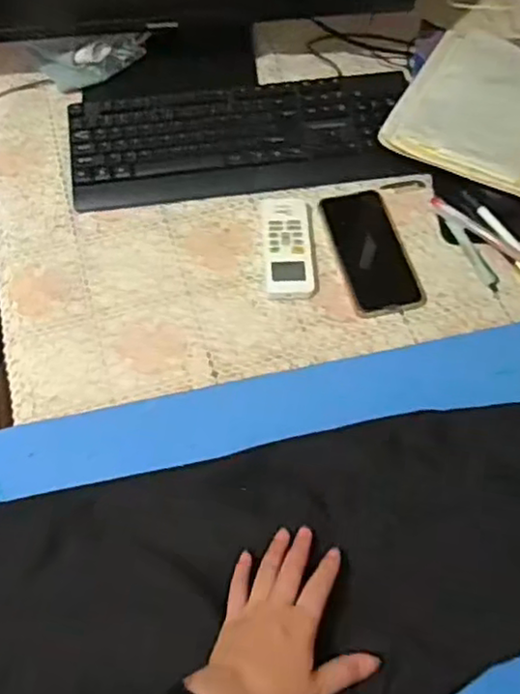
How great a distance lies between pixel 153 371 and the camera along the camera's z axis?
0.69 m

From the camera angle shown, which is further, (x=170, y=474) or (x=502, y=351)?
(x=502, y=351)

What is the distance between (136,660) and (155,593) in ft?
0.17

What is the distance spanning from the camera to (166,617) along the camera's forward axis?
54.5cm

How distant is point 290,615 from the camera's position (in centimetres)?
49.2

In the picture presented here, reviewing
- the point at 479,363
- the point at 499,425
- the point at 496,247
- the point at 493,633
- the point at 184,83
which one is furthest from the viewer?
the point at 184,83

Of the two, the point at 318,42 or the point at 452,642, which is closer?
the point at 452,642

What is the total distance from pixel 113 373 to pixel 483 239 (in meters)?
0.45

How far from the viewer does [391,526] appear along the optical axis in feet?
1.84

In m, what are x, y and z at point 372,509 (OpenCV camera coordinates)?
(0.094, 0.137, 0.568)

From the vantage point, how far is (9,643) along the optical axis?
1.713 ft

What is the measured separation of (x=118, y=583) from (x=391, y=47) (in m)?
0.79

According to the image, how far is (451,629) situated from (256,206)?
0.49m

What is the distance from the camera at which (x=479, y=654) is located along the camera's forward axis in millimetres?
512

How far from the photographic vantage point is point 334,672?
48.6 cm

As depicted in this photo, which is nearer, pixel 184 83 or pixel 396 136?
pixel 396 136

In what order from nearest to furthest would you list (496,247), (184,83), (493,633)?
(493,633), (496,247), (184,83)

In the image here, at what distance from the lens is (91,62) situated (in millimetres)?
845

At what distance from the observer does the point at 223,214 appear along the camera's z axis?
0.79 m

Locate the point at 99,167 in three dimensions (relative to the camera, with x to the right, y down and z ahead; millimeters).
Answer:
(-197, -219, 787)

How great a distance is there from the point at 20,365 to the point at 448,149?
1.728 feet

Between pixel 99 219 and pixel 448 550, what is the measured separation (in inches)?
20.59

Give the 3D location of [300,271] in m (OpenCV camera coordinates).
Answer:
(0.044, -0.085, 0.741)
